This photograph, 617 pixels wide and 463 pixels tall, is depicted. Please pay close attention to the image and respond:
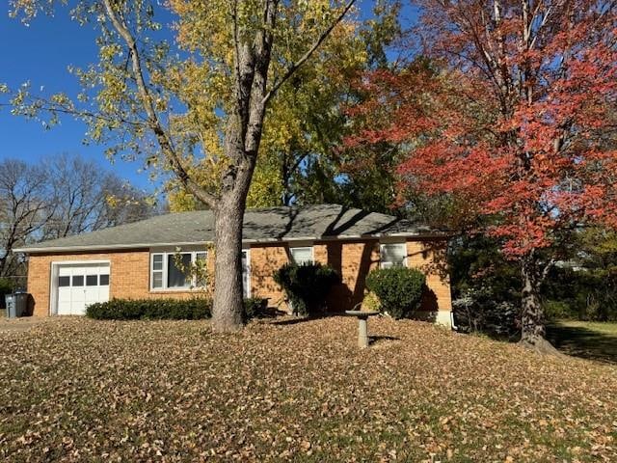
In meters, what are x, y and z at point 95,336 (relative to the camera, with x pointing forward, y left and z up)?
(11.10, 4.74, -2.33)

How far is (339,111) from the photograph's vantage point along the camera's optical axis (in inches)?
982

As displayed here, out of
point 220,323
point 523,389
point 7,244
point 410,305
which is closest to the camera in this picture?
point 523,389

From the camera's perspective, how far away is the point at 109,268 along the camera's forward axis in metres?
19.1

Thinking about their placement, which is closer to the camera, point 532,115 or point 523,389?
point 523,389

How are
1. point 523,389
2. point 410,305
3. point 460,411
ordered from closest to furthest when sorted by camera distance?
1. point 460,411
2. point 523,389
3. point 410,305

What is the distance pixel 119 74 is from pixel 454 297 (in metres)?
15.4

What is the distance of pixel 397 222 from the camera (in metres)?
18.6

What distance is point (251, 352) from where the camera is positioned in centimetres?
921

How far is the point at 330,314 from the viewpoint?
634 inches

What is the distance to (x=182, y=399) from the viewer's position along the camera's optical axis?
6.52m

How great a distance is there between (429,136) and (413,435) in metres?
12.7

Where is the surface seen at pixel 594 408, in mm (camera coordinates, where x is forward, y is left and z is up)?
(7207, -4136, -2560)

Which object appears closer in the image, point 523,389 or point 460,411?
point 460,411

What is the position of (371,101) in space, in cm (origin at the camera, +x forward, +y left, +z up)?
(1814, -230, 472)

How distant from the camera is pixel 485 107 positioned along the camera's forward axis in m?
14.2

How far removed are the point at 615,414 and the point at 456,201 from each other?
10.0 meters

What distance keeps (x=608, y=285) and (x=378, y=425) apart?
901 inches

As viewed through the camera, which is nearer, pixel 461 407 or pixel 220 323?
pixel 461 407

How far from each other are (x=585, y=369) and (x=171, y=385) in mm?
9115

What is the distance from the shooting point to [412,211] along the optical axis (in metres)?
26.4

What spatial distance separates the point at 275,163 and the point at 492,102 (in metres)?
13.7

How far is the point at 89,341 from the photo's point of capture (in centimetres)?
1020
